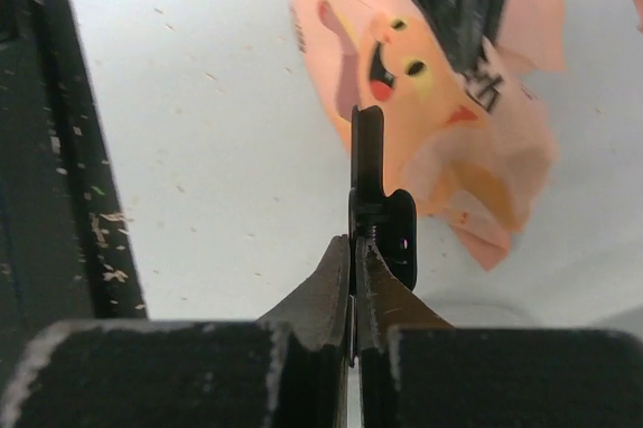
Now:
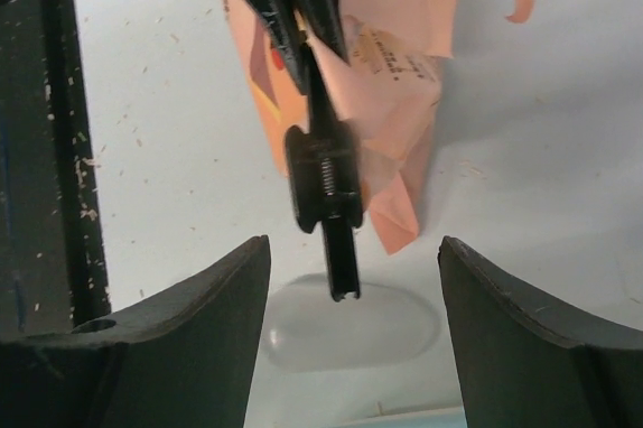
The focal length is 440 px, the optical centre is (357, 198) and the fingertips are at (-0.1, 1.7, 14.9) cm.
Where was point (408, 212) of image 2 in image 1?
[498, 229]
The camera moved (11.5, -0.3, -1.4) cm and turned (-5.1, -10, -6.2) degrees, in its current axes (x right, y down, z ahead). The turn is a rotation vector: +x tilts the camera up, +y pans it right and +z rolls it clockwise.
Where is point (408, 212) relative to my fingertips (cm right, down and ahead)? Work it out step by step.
In image 1: (498, 229)
Lens distortion: small
With the camera's turn undone = (498, 229) rotated by (5.1, 10, 6.2) degrees = (585, 211)
Disparity in x = 585 - 408 = 177 px
Pixels from centre = 585 - 357 = 228 px
Depth = (focal length * move right - pixels from centre * move ahead) / disparity = (440 * 11.5 - 228 * (-1.4)) / 177 = (5060 - (-319.2)) / 177 = 5379.2 / 177 = 30.4 cm
Right of the camera = (x - centre x) * depth / focal length = (408 - 357) * 30.4 / 440 = 3.5 cm
Down from the camera = (y - centre y) * depth / focal length = (212 - 198) * 30.4 / 440 = 1.0 cm
Offset = (right, down, depth) - fingertips = (3.5, 1.0, 30.4) - (-0.1, 1.7, 14.9) = (3.6, -0.7, 15.5) cm
Between the fingers? no
